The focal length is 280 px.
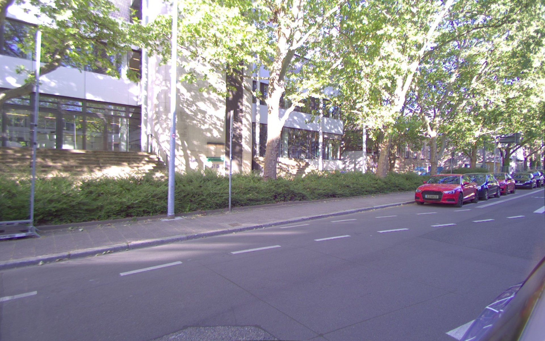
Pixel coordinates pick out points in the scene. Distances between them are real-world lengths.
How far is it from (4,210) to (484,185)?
19425mm

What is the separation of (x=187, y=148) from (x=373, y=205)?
10.9 m

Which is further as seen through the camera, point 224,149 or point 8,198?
point 224,149

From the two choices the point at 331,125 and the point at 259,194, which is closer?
the point at 259,194

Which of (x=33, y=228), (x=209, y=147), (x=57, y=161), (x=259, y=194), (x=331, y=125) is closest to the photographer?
(x=33, y=228)

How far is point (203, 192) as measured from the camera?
30.6ft

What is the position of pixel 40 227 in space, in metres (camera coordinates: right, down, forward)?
(-5.07, 1.29, 6.25)

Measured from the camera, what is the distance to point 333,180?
48.4 ft

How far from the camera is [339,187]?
13997mm

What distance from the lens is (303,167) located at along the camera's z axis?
22.0m

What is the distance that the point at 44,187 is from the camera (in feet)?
23.0

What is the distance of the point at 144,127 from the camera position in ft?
53.3

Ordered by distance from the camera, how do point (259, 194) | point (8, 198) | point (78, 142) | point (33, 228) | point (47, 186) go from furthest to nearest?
point (78, 142) > point (259, 194) > point (47, 186) > point (8, 198) > point (33, 228)

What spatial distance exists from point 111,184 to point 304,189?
7.57 m

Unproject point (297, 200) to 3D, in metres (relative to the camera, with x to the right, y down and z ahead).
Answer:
(1.17, 1.29, 11.45)

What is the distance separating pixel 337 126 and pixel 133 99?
22.7 m

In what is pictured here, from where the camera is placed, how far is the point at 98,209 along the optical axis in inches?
286

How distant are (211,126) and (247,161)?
3609mm

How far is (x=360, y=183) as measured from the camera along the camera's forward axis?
1511cm

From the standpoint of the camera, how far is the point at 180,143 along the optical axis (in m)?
16.6

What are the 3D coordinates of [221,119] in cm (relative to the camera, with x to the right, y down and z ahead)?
(-308, -301, 1833)

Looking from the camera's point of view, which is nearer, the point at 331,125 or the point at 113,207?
the point at 113,207

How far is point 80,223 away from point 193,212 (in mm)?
2890
